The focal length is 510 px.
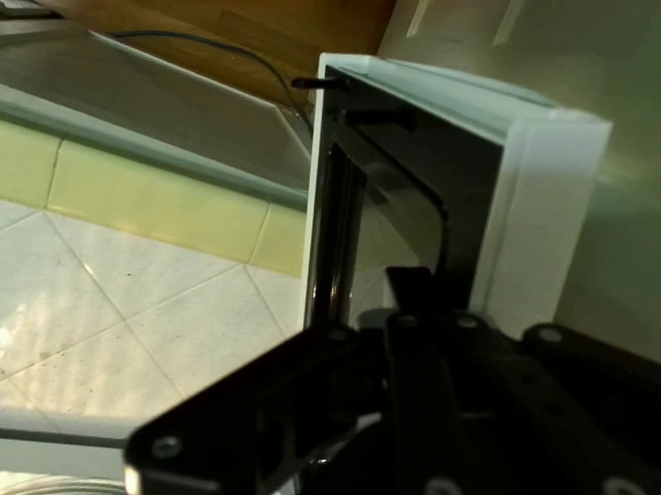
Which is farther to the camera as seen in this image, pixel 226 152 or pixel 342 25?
pixel 342 25

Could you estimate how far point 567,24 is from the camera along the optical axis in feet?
2.094

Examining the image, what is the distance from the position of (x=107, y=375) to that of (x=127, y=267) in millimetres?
108

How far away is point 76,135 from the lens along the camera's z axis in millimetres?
373

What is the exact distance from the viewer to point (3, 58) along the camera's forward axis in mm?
521

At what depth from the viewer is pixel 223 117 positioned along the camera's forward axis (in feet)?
2.613

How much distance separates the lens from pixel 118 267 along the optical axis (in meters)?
0.398

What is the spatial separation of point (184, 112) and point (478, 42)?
0.486 metres

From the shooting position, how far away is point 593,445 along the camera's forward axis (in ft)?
0.259

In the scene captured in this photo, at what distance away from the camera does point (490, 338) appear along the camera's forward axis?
12.2cm

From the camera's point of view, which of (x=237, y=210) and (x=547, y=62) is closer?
(x=237, y=210)

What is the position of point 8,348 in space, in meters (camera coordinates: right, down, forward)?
(-0.265, 0.083, 0.406)

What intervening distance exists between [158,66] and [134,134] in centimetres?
73.5

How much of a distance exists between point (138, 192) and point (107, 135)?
66 mm

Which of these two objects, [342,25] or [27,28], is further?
[342,25]

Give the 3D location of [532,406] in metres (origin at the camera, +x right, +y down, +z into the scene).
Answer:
(0.036, 0.028, 0.091)

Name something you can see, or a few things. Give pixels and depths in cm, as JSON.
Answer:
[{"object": "black linkages", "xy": [199, 420], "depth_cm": 9.1}]

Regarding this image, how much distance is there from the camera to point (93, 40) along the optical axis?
39.63 inches
